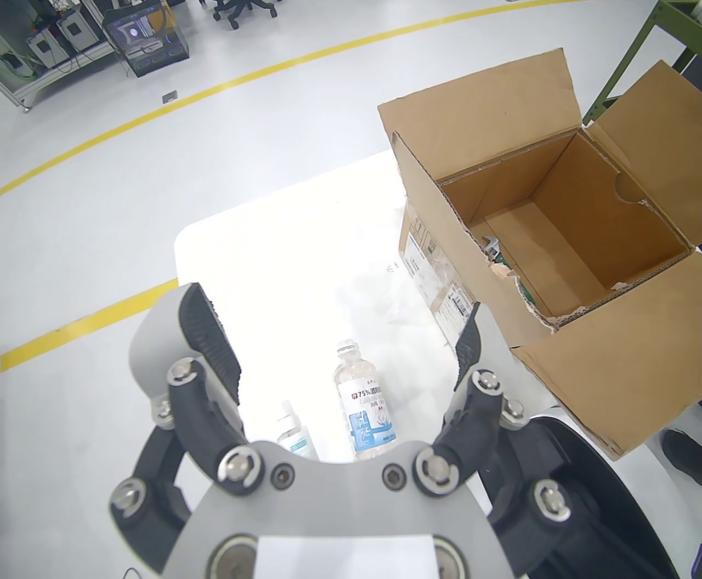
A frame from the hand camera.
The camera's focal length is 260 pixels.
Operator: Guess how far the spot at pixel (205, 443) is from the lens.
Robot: That's 6.7 centimeters.
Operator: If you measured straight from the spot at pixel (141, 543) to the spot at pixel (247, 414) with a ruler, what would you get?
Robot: My estimate is 36.9 centimeters.
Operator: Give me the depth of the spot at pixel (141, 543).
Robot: The spot at pixel (141, 543) sits about 5.8 centimeters away.
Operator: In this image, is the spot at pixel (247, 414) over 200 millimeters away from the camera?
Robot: Yes
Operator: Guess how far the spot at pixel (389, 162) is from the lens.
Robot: About 52.2 centimeters.
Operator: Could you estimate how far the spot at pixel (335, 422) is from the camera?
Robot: Close to 38.1 centimeters.
